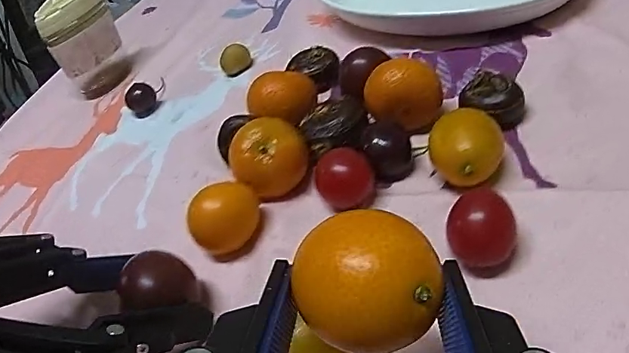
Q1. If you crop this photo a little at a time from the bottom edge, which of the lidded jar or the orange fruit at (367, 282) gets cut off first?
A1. the orange fruit

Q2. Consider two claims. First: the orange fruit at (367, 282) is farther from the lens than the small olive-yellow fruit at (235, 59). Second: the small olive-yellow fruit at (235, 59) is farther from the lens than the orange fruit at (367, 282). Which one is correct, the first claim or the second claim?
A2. the second claim

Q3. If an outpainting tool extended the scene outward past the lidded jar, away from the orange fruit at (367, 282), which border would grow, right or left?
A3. left

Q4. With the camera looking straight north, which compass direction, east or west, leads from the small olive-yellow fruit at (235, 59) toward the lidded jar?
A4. west

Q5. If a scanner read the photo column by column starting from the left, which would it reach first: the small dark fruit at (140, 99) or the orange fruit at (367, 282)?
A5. the small dark fruit

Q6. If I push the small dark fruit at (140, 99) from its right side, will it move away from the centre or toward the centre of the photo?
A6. away from the centre

